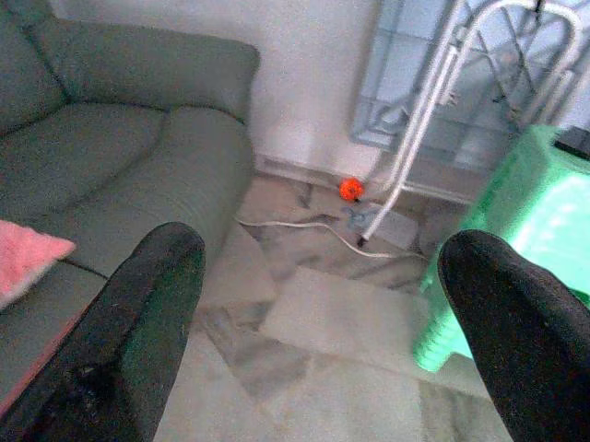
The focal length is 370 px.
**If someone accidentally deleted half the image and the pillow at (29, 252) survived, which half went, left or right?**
Right.

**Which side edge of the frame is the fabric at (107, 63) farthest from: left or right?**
Right.

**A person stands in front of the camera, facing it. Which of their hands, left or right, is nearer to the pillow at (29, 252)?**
Right.

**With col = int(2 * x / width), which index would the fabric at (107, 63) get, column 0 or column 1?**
Column 0.

